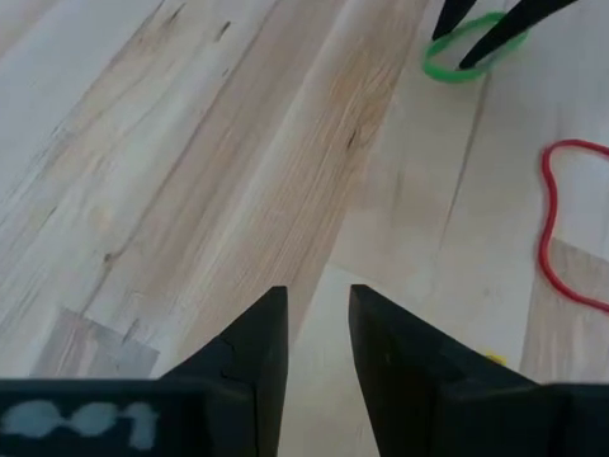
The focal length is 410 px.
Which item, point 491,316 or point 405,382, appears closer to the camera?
point 405,382

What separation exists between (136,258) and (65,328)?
0.035m

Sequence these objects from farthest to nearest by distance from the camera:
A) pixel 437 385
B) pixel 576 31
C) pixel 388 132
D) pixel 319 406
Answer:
pixel 576 31
pixel 388 132
pixel 319 406
pixel 437 385

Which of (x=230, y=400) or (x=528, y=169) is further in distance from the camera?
(x=528, y=169)

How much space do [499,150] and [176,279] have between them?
0.549 ft

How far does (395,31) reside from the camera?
23.3cm

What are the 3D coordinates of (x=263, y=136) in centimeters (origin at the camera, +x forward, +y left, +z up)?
(19.0, 1.9, 4.3)

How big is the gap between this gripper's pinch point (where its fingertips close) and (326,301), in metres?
0.056

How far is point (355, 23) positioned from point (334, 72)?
1.58 inches

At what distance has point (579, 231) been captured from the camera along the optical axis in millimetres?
199

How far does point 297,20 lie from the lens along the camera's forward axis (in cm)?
22.4

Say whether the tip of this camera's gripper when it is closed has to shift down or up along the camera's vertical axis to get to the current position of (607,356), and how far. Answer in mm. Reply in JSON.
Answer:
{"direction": "down", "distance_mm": 33}

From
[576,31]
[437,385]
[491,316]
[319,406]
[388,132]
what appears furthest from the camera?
[576,31]

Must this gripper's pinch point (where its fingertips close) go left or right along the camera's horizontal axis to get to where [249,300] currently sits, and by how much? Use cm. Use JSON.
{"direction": "left", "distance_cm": 2.7}

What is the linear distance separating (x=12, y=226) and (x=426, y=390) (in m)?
0.163

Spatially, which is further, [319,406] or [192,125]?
[192,125]

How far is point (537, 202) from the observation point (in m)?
0.202

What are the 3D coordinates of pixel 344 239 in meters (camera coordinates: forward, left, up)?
(0.177, -0.017, -0.005)

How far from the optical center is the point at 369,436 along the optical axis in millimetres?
148

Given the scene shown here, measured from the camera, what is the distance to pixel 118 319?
149 mm

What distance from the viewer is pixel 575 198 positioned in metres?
0.207

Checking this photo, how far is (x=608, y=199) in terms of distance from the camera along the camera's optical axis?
210mm

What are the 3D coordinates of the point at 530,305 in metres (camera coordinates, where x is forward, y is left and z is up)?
(0.179, -0.097, -0.033)

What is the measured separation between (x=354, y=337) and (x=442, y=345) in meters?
0.033

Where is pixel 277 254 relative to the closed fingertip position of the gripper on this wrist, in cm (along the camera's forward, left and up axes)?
(5.9, 1.6, 0.9)

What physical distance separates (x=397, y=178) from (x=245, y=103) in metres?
0.080

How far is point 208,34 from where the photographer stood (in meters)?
0.210
